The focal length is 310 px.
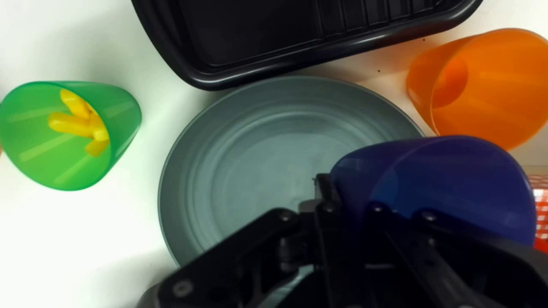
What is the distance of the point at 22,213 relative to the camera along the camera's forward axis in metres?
0.33

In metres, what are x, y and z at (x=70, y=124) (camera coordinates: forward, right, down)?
(0.251, -0.163, -0.024)

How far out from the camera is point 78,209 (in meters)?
0.32

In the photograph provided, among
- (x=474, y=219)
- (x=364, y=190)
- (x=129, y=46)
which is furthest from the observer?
(x=129, y=46)

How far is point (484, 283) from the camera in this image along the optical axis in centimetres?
10.2

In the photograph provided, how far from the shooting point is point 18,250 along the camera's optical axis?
13.55 inches

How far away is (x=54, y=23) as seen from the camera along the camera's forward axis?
259mm

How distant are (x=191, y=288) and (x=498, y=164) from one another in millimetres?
146

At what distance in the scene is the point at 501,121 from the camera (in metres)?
0.23

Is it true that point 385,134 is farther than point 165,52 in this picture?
Yes

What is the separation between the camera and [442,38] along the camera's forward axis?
0.26 metres

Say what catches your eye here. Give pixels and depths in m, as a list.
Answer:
- plate (256, 171): 0.300 m
- orange cup (492, 85): 0.240 m

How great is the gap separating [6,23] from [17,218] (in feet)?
0.64

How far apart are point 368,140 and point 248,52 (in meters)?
0.13

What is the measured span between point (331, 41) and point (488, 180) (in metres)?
0.14

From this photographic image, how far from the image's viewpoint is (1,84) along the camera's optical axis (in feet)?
0.91

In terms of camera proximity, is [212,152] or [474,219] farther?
[212,152]

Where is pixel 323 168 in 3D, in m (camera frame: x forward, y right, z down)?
(0.297, 0.045, 0.012)
